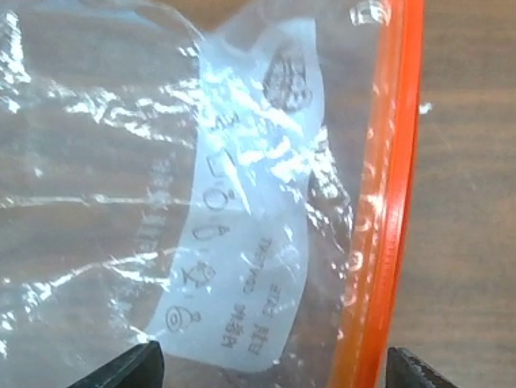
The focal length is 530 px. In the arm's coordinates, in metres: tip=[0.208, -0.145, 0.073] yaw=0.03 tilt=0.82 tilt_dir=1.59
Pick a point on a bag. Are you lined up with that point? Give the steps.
Bag: at (95, 178)
Where the gripper would land if it went straight down: (277, 334)
Error right in the picture ≈ -0.071 m
Error up in the picture ≈ 0.060 m
Picture right, in the arm's axes = (cos(yaw), sin(yaw)) = (cos(0.03), sin(0.03)) = (1.000, 0.030)
Picture up, in the arm's axes = (-sin(yaw), cos(yaw)) = (-0.030, 1.000)
Move = error right × picture right + error up × picture up = -0.071 × (1.000, 0.030) + 0.060 × (-0.030, 1.000) = (-0.073, 0.058) m
Goal = tip + move = (0.208, -0.145) + (-0.073, 0.058) = (0.135, -0.087) m
Distance to move = √((-0.073)² + 0.058²) = 0.093 m
Lined up (within 0.02 m)? 0.093 ≥ 0.02, so no
